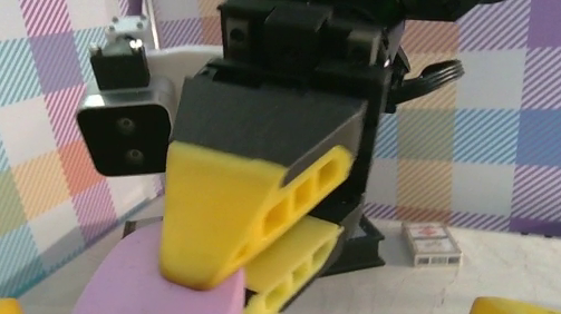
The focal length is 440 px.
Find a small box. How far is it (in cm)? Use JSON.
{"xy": [432, 244], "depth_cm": 58.7}
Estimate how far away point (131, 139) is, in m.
0.20
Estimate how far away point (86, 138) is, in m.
0.20
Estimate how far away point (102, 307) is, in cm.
10.6
